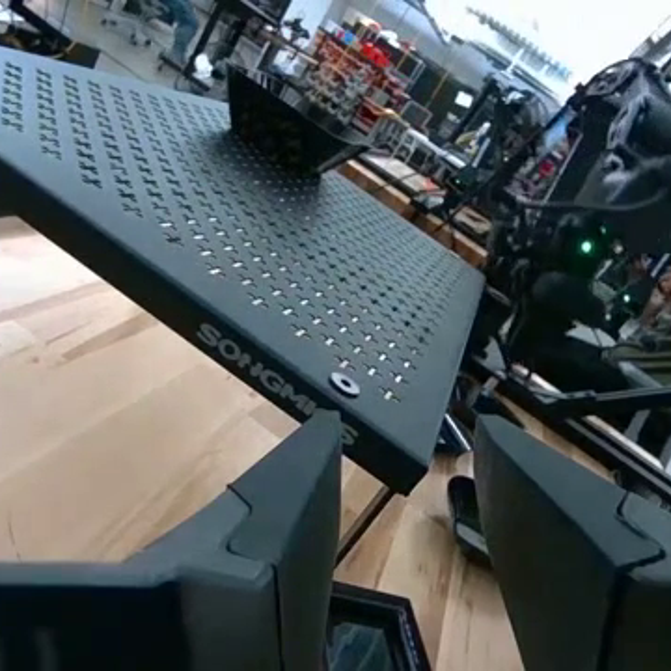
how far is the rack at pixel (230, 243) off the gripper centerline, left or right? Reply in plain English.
The side-to-side move that centers the gripper on the rack at pixel (230, 243) is 56 mm to the left.
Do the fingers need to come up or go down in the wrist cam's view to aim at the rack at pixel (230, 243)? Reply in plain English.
To face the rack at pixel (230, 243) head-on, the arm should shift in its camera frame up.
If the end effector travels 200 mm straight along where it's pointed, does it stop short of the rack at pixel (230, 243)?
No
